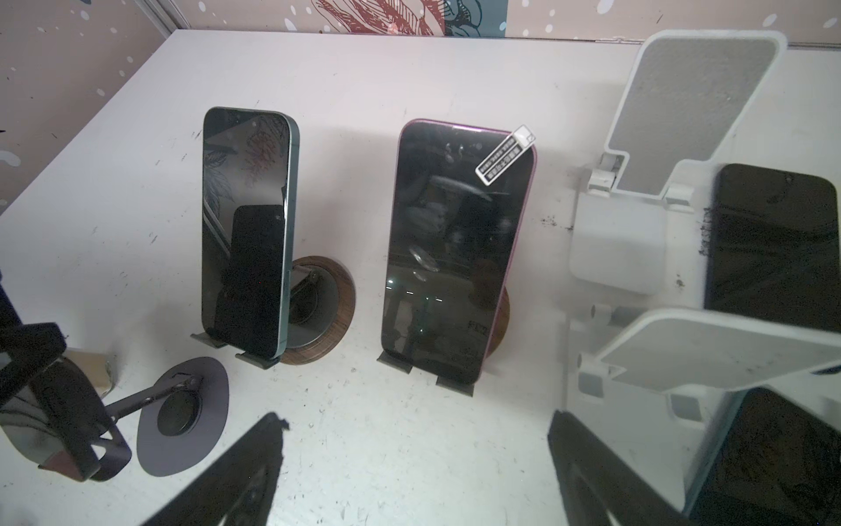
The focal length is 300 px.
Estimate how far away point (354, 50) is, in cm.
42.3
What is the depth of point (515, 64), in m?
0.35
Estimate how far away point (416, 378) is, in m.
0.23
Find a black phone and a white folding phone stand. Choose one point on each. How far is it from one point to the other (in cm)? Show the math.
Black phone: pixel (457, 218), depth ≈ 15.9 cm
White folding phone stand: pixel (699, 73), depth ≈ 16.8 cm
Gap across the image ≈ 16.0 cm
Depth gap = 16.8 - 15.9 = 0.9 cm
Distance = √(gap across the image² + depth gap²) = √(16.0² + 0.9²) = 16.0 cm
